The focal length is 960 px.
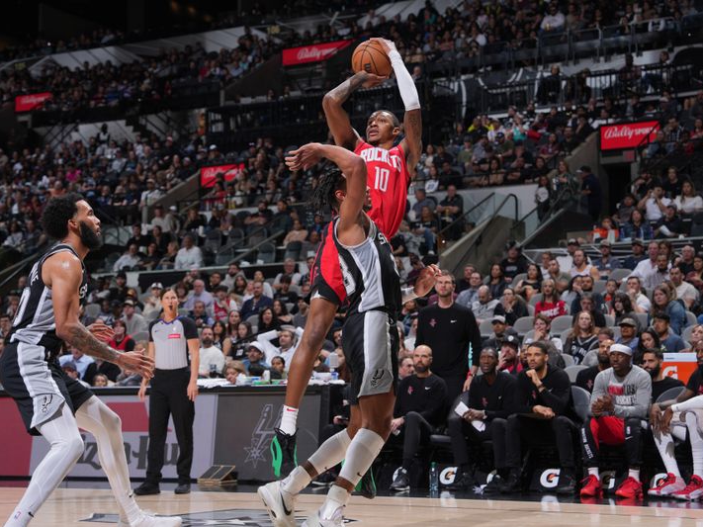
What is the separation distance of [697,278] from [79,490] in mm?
8508

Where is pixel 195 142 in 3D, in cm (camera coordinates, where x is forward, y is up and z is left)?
(2841, 357, 463)

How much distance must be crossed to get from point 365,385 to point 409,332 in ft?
27.6

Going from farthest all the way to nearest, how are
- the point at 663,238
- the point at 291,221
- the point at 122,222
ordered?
the point at 122,222 → the point at 291,221 → the point at 663,238

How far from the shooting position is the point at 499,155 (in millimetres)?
20800

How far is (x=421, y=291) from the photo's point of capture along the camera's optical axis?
243 inches

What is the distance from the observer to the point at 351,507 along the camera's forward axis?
25.2ft

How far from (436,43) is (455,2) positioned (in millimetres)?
3731

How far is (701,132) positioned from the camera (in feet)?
62.2

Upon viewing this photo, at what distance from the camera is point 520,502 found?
8258 millimetres

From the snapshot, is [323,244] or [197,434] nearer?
[323,244]

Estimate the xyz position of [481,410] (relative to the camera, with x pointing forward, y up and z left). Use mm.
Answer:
(9891, -1516, -1333)

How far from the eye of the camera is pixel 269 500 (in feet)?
18.3

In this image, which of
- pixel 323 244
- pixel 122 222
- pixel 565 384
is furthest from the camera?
pixel 122 222

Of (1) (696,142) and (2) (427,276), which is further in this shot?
(1) (696,142)

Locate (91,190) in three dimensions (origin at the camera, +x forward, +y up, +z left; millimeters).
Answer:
(27162, 2072, 7364)

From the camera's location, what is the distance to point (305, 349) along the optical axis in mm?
5702

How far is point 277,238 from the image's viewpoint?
20.2m

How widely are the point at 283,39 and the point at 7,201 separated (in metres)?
11.1

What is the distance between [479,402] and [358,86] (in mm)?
4784

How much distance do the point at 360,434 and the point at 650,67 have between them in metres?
19.0

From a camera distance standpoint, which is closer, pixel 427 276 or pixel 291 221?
pixel 427 276

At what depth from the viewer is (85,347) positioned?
218 inches
